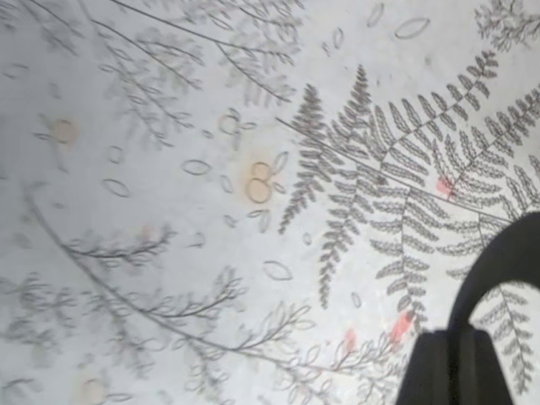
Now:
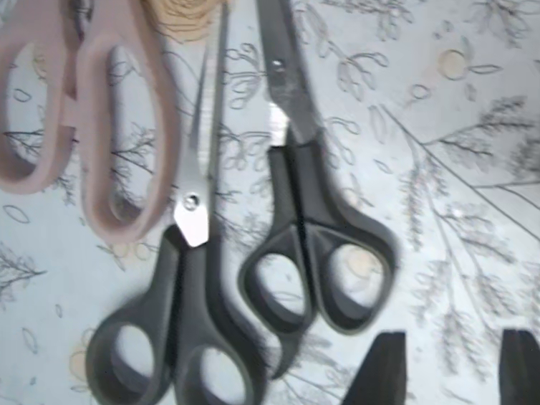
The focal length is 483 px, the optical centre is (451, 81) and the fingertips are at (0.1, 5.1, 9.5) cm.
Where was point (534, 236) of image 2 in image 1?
out of view
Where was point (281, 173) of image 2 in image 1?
out of view
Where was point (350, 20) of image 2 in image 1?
[10, 349]
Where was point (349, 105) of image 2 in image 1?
out of view
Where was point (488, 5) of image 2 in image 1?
[121, 341]
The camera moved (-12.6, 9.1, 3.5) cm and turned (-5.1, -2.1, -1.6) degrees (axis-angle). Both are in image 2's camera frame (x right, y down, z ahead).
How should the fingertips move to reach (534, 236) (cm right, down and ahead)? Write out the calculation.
Same point in image 1: out of view, so can't triangulate
Depth by eye ≈ 15.3 cm
Right of the camera ≈ 2.7 cm
Down from the camera ≈ 4.6 cm
Offset = (right, down, depth) − fingertips = (2.7, 4.6, 15.3) − (0.1, 5.1, 9.5) = (2.6, -0.5, 5.8) cm
Between the fingers? no
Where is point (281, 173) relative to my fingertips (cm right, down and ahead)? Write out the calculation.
Same point in image 1: out of view, so can't triangulate
Depth by eye ≈ 15.6 cm
Right of the camera ≈ -5.5 cm
Down from the camera ≈ 2.8 cm
Offset = (right, down, depth) − fingertips = (-5.5, 2.8, 15.6) − (0.1, 5.1, 9.5) = (-5.6, -2.3, 6.1) cm
Between the fingers? no
